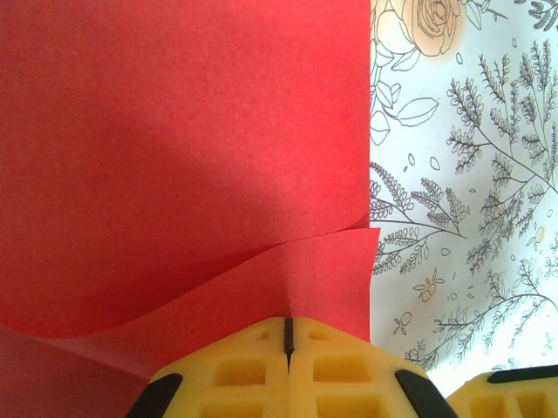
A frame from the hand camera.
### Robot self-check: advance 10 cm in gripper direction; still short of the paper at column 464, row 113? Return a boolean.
False

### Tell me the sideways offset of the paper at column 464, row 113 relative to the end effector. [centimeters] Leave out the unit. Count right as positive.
6.5

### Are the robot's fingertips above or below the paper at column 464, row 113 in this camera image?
Below

